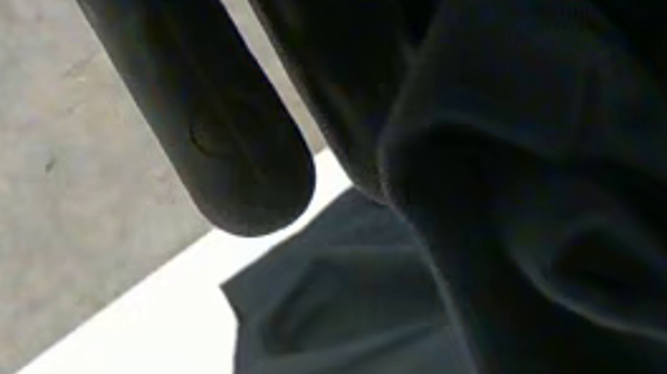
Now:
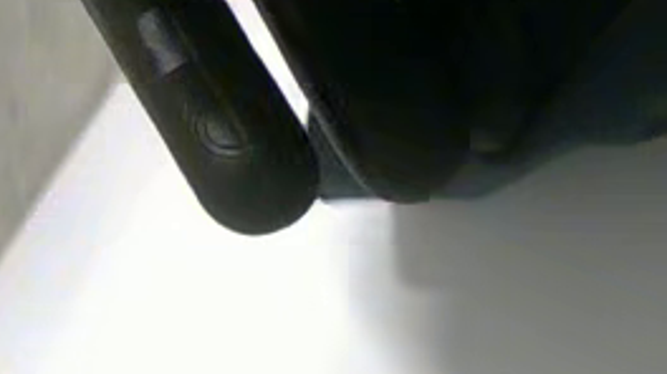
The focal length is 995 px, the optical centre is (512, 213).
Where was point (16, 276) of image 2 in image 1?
[80, 351]
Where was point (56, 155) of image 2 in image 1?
[140, 274]
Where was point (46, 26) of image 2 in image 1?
[169, 188]
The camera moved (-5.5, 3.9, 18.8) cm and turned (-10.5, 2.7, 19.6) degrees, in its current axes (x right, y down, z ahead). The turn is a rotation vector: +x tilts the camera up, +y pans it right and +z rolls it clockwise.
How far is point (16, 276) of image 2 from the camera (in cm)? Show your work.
Same point in image 1: (80, 351)
Lens distortion: small
Without the rotation = (80, 351) rotated by (10.5, -2.7, -19.6) degrees = (75, 317)
Shift in x = 75 - 16 = 59 px
Pixels from centre = 75 - 512 = -437 px
Depth = (focal length · move right - pixels from centre · move ahead) / shift = (995 · (-5.5) - (-437) · 18.8) / 59 = (-5472.5 - (-8215.6)) / 59 = 2743.1 / 59 = 46.5 cm
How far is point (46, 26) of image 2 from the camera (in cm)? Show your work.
Same point in image 1: (169, 188)
Lens distortion: small
Without the rotation = (169, 188) rotated by (10.5, -2.7, -19.6) degrees = (93, 134)
Shift in y = 134 - 26 = 108 px
Pixels from centre = 134 - 213 = -79 px
Depth = (focal length · move down - pixels from centre · move ahead) / shift = (995 · 3.9 - (-79) · 18.8) / 108 = (3880.5 - (-1485.2)) / 108 = 5365.7 / 108 = 49.7 cm
